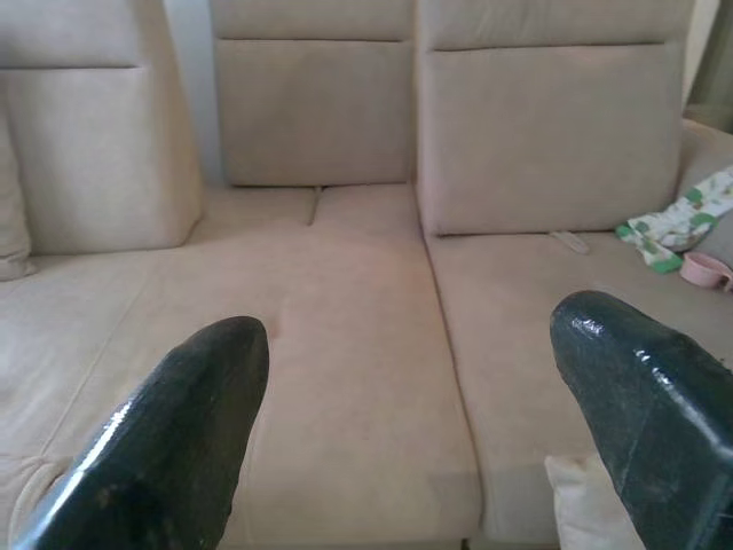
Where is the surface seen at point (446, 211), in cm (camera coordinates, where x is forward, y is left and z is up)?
(100.5, -17.8, 14.6)

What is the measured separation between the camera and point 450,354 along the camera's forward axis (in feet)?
2.488

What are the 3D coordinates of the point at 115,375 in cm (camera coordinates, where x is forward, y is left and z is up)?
(69.9, 38.1, -14.8)

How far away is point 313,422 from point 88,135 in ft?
2.441

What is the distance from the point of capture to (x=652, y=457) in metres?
0.069

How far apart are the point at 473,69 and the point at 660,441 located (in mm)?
997

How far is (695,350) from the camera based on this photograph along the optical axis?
0.227 feet

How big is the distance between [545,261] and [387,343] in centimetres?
39.0

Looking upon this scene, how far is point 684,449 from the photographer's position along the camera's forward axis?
63 mm

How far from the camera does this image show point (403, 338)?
0.772m

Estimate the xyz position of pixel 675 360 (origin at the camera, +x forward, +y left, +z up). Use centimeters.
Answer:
(6.8, -4.7, -1.2)

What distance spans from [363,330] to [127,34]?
729 mm

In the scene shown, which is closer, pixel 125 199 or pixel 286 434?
pixel 286 434

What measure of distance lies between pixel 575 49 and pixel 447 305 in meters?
0.595

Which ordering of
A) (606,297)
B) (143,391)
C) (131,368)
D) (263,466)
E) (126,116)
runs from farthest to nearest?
1. (126,116)
2. (131,368)
3. (263,466)
4. (606,297)
5. (143,391)

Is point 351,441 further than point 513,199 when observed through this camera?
No

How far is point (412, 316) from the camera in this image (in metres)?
0.818

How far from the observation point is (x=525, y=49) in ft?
3.053

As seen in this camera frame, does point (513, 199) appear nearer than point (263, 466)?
No

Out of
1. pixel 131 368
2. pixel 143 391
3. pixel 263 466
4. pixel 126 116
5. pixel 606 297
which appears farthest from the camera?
pixel 126 116

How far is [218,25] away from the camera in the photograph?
1173 mm

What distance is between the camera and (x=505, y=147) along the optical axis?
964mm

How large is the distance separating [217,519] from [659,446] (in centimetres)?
6.9
